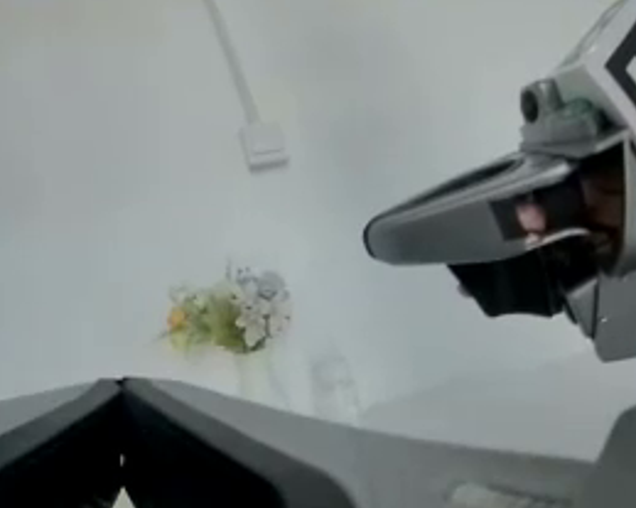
The flowers at (227,312) is at a depth of 22.2 inches.
The point at (57,92) is at a depth of 26.7 inches.
Seen from the camera, the point at (195,320) lies at a depth of 22.6 inches.
The distance from the camera to the point at (65,337) is 25.1 inches.
